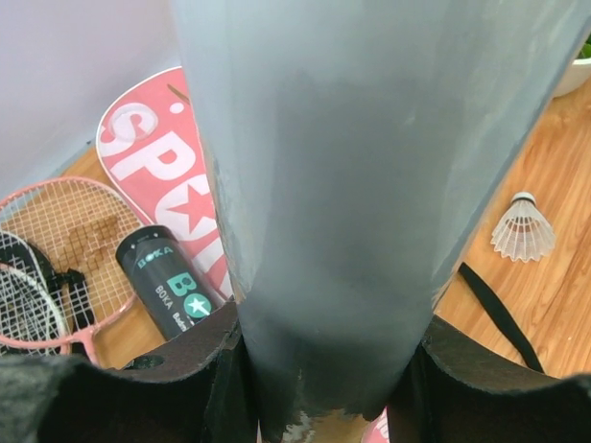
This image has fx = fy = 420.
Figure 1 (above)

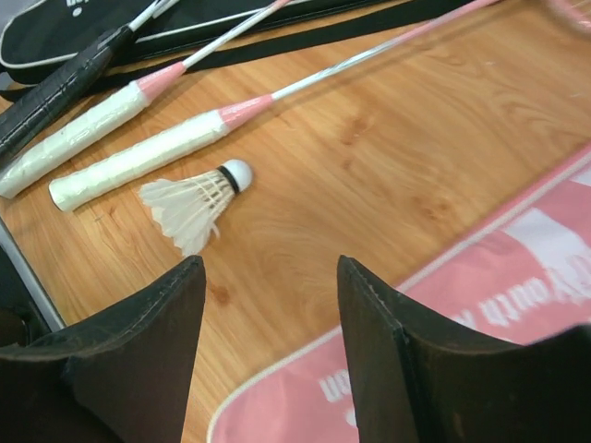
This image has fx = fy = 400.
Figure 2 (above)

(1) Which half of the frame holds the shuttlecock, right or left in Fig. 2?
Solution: Left
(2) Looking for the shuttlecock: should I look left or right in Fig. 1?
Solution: Right
